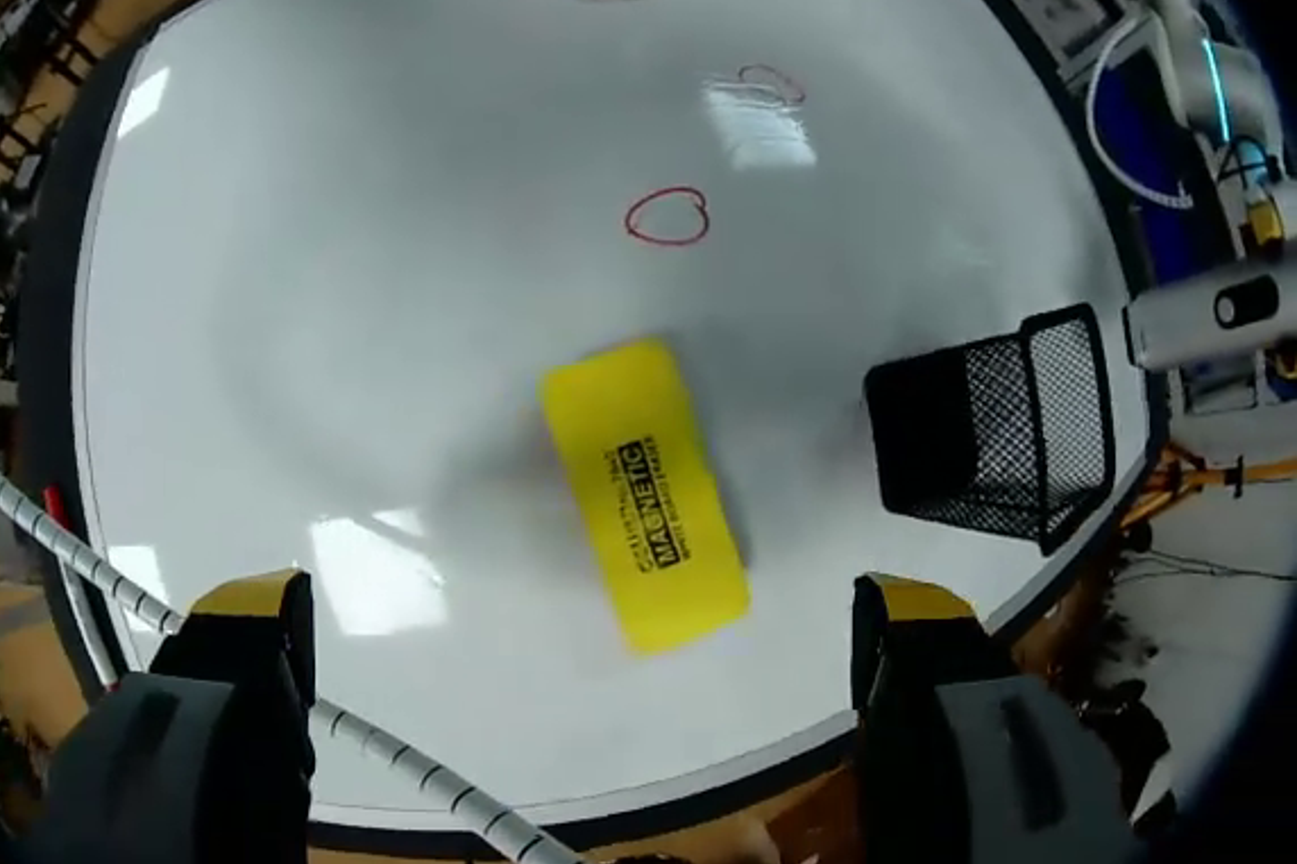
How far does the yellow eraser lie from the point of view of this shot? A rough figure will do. approx. 16 cm
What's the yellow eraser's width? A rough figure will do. approx. 5 cm
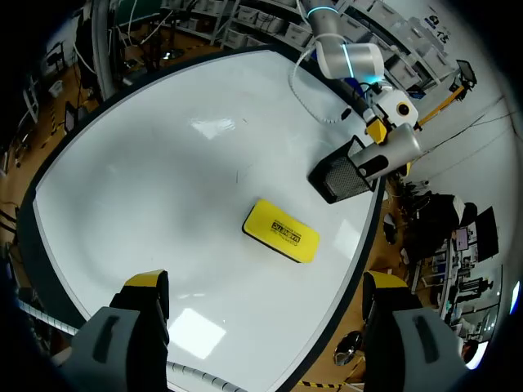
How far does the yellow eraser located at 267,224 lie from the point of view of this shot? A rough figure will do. approx. 22 cm
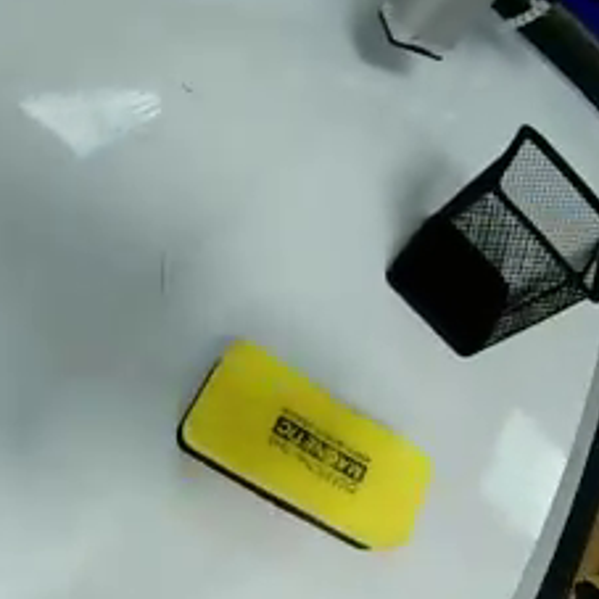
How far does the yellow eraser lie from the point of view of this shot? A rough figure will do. approx. 22 cm
